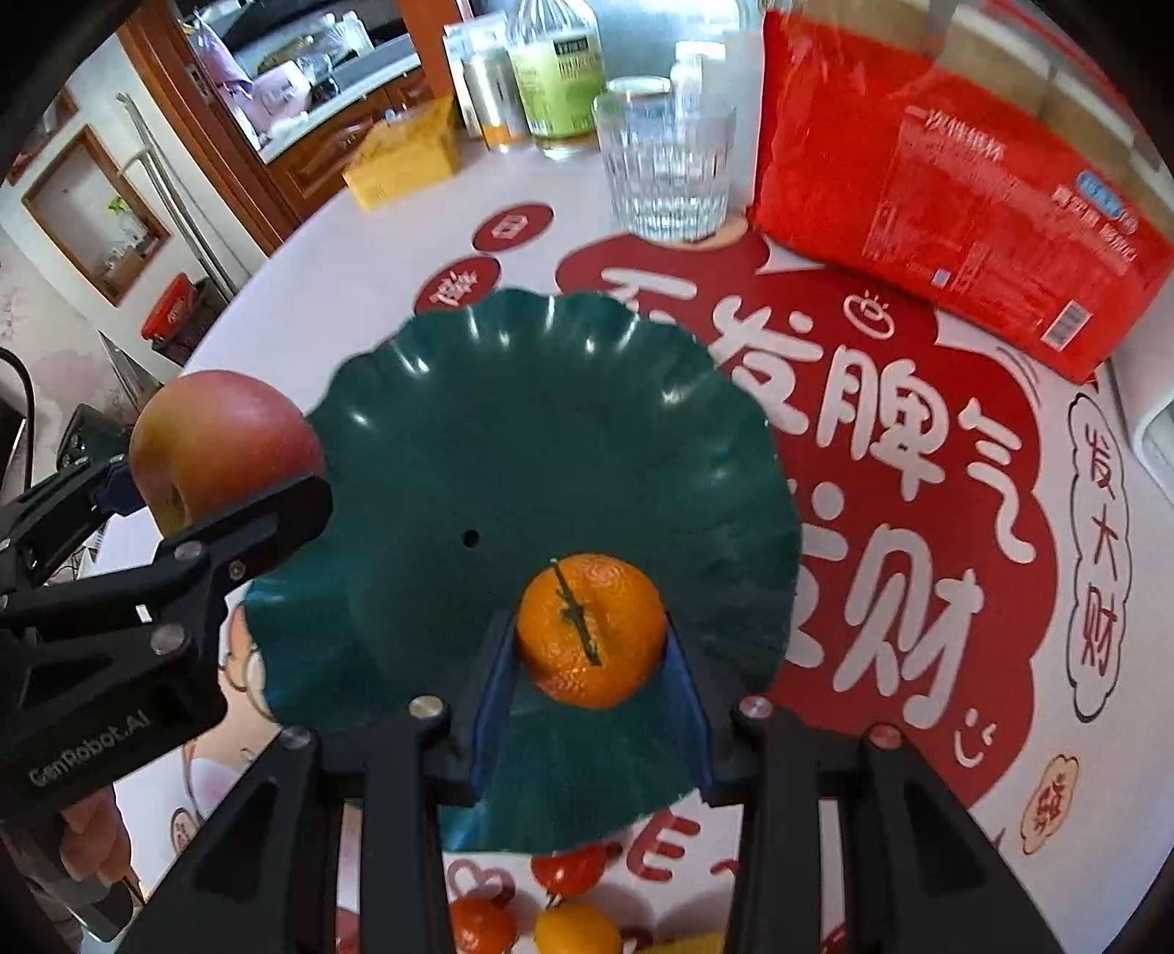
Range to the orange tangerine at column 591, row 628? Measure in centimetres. 10.1 cm
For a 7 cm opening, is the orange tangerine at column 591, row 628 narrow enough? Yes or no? yes
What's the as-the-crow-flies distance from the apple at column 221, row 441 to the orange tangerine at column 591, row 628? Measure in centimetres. 10.5 cm
